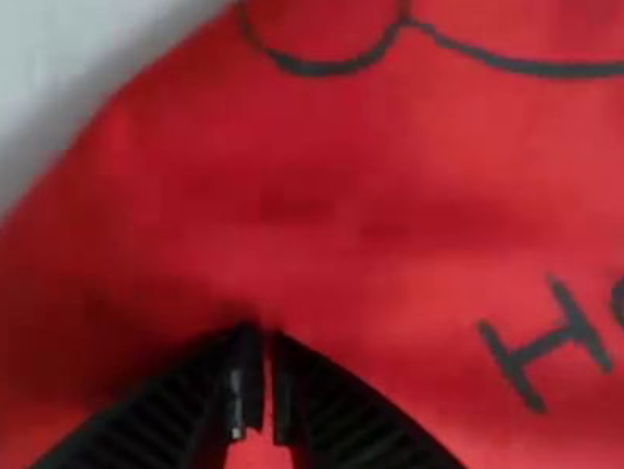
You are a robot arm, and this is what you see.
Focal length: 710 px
the surface at <535, 181> camera depth	12.5 cm.
the surface at <565, 372> distance from lens	13.5 cm.
the surface at <164, 232> distance from lens	12.2 cm.
the surface at <14, 274> distance from lens	12.4 cm.
the surface at <510, 66> camera range	12.0 cm.
